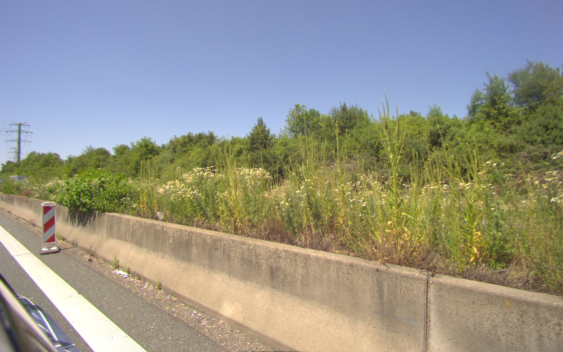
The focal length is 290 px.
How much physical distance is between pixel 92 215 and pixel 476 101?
3065 cm

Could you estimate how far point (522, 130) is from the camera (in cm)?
2098

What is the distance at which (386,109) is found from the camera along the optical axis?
253 cm

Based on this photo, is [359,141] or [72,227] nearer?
[72,227]

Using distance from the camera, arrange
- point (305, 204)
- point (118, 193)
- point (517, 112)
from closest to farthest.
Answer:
point (305, 204) < point (118, 193) < point (517, 112)

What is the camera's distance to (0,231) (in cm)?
869

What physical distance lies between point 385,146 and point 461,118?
746 cm

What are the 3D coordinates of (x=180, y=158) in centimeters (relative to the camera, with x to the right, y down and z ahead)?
(-1746, -293, 5290)

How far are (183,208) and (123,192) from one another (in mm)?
2658

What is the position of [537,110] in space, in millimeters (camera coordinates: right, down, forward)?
(20570, -4949, 23101)

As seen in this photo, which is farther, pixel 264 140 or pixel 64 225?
pixel 264 140

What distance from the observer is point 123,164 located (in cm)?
6643

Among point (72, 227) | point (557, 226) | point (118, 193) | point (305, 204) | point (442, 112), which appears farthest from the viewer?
point (442, 112)

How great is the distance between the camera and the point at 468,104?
26.5 meters

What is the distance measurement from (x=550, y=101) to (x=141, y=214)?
30.4 m

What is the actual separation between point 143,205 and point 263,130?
35380mm

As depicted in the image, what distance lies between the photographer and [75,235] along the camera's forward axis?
6.70 meters

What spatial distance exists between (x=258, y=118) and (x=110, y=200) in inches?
1510

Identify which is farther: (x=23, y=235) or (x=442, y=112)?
(x=442, y=112)

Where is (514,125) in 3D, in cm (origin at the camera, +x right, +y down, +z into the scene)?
(1862, -374, 2293)

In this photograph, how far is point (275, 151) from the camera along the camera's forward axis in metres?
37.9

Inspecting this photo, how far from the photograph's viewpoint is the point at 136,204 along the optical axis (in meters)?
5.98

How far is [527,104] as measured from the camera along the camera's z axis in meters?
23.9
